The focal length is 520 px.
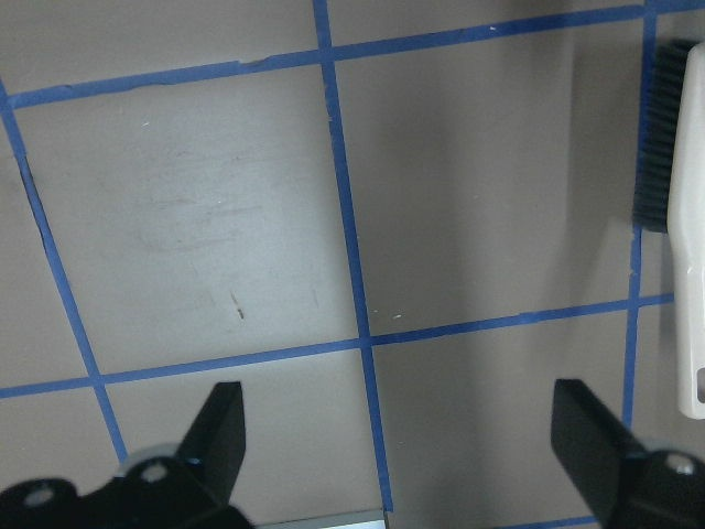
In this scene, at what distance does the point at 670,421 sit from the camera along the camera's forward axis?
0.499 m

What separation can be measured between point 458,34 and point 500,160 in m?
0.099

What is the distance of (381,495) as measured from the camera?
512mm

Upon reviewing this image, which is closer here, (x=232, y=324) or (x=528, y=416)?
(x=232, y=324)

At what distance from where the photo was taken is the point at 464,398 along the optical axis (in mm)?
479

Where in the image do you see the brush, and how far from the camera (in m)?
[689, 220], 0.373 m

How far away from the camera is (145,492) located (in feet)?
0.303

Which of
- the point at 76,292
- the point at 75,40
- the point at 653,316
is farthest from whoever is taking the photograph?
the point at 653,316

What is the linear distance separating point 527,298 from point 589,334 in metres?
0.072

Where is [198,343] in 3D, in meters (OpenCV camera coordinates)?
(-0.141, 0.069, 0.446)

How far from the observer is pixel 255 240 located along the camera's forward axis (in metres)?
0.418

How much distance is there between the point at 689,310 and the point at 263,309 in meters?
0.332

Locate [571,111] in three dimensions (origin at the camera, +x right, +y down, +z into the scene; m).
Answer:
(0.162, -0.117, 0.397)

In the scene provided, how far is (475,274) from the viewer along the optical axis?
0.438m

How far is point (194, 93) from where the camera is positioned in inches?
14.89

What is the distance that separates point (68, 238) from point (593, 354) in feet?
1.509

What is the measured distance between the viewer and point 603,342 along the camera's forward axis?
0.466m

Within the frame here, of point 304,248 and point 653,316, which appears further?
point 653,316
